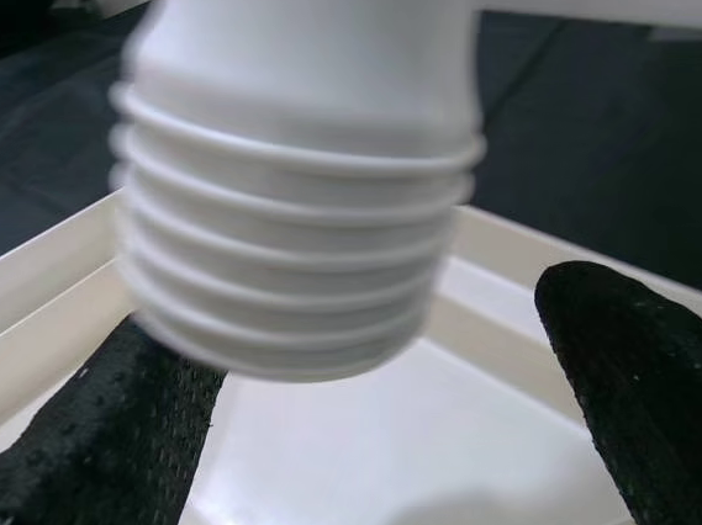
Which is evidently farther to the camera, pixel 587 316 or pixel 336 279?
pixel 587 316

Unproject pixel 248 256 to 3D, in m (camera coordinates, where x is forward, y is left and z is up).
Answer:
(0.062, 0.013, 0.001)

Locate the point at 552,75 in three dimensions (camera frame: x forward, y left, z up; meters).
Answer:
(0.400, -0.163, 0.151)

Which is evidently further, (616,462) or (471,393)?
(471,393)

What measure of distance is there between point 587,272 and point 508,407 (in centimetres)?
12.1

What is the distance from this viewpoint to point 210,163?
0.06 metres

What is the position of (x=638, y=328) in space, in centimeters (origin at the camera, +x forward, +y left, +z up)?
(7.3, -4.2, -1.0)

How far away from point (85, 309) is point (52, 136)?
24.8 centimetres

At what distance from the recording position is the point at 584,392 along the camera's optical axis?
0.09m

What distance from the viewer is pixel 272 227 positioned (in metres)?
0.06

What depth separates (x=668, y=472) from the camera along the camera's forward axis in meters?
0.07

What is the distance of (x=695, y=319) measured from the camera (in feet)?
0.23

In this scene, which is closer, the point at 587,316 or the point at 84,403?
the point at 84,403

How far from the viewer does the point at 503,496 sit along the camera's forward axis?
6.71 inches

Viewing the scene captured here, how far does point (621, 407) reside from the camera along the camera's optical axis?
76mm

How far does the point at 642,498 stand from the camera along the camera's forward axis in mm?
72

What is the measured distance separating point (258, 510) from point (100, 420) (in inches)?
5.45

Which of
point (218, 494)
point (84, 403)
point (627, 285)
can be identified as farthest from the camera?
point (218, 494)

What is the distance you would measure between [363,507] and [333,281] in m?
0.14

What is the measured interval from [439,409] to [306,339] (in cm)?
14.7

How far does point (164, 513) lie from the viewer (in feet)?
0.23

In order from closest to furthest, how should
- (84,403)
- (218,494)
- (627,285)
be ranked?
1. (84,403)
2. (627,285)
3. (218,494)

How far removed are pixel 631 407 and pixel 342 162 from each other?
56mm
